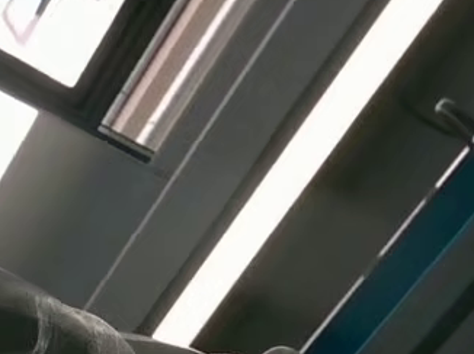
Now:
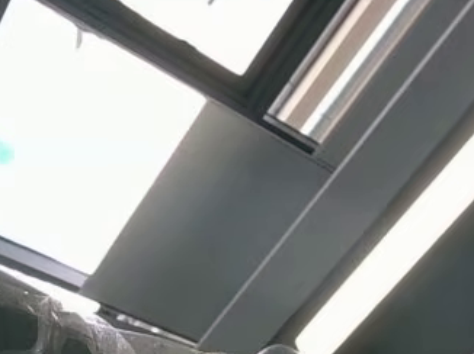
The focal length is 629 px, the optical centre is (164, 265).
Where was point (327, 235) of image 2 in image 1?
[170, 240]
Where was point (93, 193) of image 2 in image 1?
out of view
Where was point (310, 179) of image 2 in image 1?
[148, 186]
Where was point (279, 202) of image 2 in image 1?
[121, 211]
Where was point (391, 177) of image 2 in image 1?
[224, 181]
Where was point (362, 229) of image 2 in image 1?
[202, 232]
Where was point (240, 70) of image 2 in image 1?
[71, 82]
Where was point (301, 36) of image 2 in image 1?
[129, 48]
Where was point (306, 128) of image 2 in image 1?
[141, 137]
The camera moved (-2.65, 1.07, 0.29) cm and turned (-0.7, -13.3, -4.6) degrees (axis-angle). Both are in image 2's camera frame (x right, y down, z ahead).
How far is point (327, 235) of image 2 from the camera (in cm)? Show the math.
Same point in image 1: (170, 240)
Lens distortion: small
Corrected for the turn = (170, 240) rotated by (0.7, 13.3, 4.6) degrees = (321, 238)
Parallax in x = 321 − 327 = -6 px, too small to triangulate
Depth by eye ≈ 277.1 cm
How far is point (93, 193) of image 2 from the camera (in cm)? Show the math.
Same point in image 1: out of view, so can't triangulate
Depth by eye ≈ 276.0 cm
